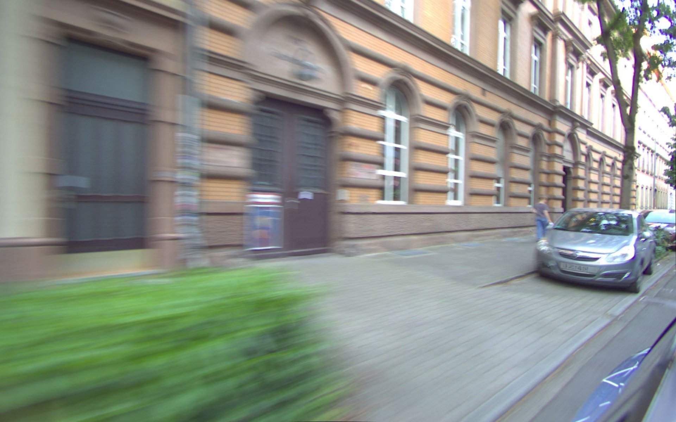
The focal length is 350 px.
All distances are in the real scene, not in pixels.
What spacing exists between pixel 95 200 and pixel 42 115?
125 centimetres

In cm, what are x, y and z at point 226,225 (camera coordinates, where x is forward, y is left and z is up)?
(621, 191, -32)

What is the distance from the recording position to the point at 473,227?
1191 centimetres

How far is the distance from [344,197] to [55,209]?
17.4ft

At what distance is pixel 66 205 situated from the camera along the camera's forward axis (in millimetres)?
4938

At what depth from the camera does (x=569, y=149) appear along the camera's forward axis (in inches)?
716

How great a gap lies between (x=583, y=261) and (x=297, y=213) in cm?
558

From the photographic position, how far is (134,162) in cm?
552

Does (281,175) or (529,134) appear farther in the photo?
(529,134)

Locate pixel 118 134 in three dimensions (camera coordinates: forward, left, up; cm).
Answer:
(535, 330, 107)

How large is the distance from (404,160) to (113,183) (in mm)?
7237

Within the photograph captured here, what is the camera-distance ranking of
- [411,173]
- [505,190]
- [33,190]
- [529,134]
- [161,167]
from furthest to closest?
1. [529,134]
2. [505,190]
3. [411,173]
4. [161,167]
5. [33,190]

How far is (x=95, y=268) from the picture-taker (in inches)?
204

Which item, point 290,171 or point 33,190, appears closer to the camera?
point 33,190

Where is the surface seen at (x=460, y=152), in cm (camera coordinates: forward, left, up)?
(1226, -445, 184)

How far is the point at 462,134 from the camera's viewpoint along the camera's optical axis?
12124mm

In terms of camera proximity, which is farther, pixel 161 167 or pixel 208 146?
pixel 208 146

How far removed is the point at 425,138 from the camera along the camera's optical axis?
10.1 metres

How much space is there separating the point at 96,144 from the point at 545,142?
680 inches

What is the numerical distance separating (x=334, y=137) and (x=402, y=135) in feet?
9.23

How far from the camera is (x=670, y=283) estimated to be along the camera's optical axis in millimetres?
7056

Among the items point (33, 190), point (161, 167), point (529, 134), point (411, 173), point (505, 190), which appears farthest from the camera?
point (529, 134)

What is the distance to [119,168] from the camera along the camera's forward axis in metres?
5.40
